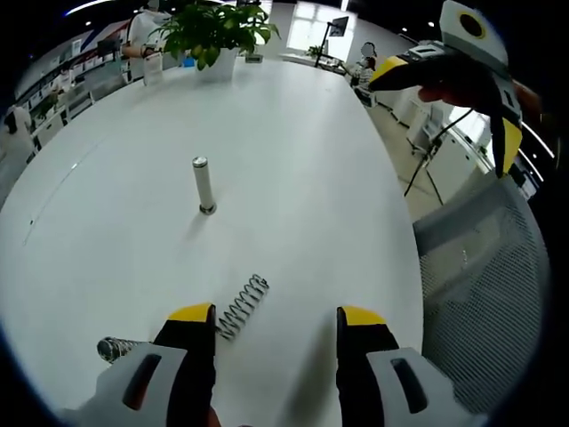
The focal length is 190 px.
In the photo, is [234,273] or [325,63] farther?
[325,63]

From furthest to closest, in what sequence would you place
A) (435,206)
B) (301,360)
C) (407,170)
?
(407,170), (435,206), (301,360)

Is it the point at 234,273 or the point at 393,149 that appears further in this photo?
the point at 393,149

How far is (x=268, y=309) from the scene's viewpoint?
0.420ft

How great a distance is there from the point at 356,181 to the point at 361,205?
0.043m

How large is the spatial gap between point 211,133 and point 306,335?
28.6 centimetres

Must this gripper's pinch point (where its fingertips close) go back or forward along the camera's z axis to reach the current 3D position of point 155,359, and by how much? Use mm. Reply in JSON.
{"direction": "back", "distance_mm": 70}

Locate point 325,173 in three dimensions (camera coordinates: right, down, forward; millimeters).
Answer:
(59, -63, 235)

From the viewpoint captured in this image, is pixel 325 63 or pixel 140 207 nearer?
pixel 140 207

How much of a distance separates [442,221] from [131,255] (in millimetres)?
348

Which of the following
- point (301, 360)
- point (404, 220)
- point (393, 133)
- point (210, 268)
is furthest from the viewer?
point (393, 133)

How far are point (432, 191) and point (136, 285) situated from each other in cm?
273.9

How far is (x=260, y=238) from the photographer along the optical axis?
6.40 inches

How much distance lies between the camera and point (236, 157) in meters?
0.225

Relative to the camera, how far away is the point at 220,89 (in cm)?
41.5

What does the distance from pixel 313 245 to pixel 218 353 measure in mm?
120

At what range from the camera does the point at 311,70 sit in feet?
3.187

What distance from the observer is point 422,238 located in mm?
202

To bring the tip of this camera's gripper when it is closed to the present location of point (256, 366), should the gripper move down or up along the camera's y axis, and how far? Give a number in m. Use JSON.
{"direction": "down", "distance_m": 0.041}

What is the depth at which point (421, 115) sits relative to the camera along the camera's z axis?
207.0 cm

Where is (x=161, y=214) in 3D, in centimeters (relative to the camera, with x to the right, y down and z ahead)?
(-11.6, -0.7, 15.8)

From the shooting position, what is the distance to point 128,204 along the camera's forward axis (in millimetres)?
157

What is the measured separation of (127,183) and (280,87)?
523 millimetres

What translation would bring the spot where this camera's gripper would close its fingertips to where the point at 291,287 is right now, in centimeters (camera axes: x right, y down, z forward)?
(0.5, -0.7, 2.5)

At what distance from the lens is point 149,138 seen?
9.25 inches

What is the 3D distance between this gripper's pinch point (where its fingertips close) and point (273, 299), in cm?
2.0

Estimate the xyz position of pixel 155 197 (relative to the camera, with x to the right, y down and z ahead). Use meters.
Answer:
(-0.134, -0.026, 0.169)
